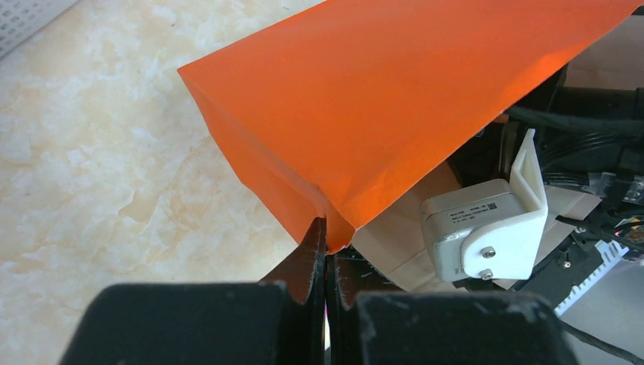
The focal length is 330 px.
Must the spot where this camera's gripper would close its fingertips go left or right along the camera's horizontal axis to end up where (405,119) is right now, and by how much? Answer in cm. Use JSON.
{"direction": "right", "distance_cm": 3.2}

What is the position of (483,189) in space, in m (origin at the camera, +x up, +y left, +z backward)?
(-0.003, -0.071, -0.150)

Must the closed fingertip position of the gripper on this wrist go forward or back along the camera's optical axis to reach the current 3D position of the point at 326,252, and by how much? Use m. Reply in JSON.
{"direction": "back", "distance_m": 0.046}

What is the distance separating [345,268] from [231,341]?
6.0 centimetres

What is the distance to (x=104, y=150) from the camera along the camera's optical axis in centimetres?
33.6

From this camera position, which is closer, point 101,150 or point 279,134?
point 279,134

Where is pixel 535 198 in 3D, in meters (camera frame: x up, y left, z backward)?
(-0.007, -0.087, -0.136)

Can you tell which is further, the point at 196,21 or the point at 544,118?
the point at 196,21

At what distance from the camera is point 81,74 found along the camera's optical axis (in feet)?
1.100

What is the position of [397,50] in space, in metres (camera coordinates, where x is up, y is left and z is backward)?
(0.069, -0.037, -0.172)

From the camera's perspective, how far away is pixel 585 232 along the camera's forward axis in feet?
1.483

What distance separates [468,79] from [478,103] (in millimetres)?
18

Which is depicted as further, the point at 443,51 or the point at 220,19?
the point at 220,19

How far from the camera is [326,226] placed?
0.127 m

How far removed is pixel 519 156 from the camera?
0.150 meters

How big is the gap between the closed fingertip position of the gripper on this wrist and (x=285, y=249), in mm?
232

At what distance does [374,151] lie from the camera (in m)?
0.126

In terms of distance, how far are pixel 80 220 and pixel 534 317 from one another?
1.313 ft

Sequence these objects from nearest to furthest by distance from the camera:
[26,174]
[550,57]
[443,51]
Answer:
[550,57], [443,51], [26,174]

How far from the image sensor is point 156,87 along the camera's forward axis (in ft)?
1.150

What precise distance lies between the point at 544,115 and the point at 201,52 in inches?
13.37

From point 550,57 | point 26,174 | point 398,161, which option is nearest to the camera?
point 398,161

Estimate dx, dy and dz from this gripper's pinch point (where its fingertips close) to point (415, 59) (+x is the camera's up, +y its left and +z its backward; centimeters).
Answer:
(8.0, -4.4, -1.3)

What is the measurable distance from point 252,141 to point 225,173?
21.2cm

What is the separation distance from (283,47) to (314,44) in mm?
22

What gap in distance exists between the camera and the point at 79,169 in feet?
1.080

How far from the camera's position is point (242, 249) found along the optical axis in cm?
36.0
